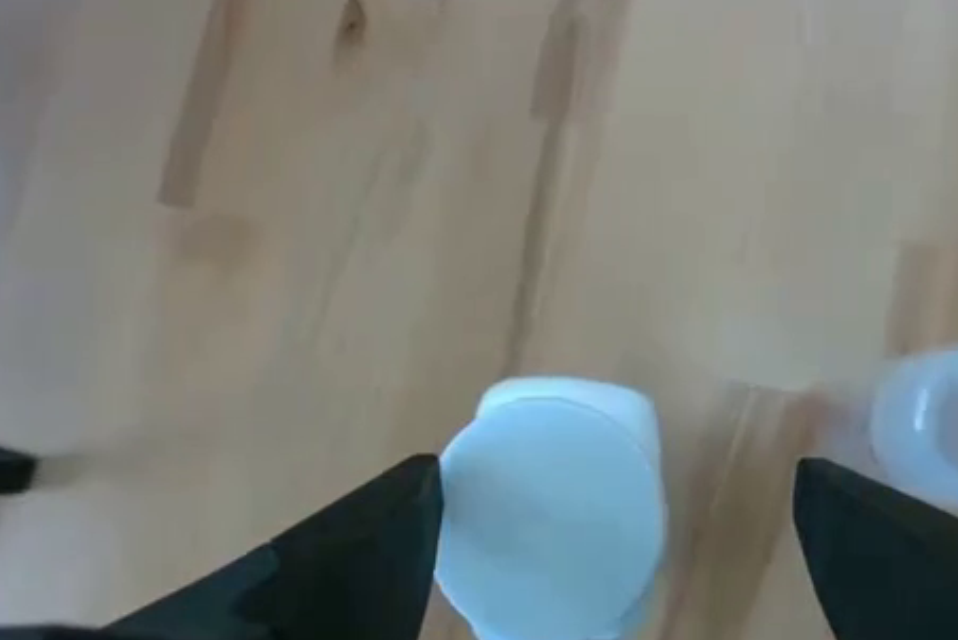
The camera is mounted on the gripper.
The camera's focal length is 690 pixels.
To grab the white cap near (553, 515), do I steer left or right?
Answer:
Compared with the jaws, the white cap near (553, 515) is off to the left.
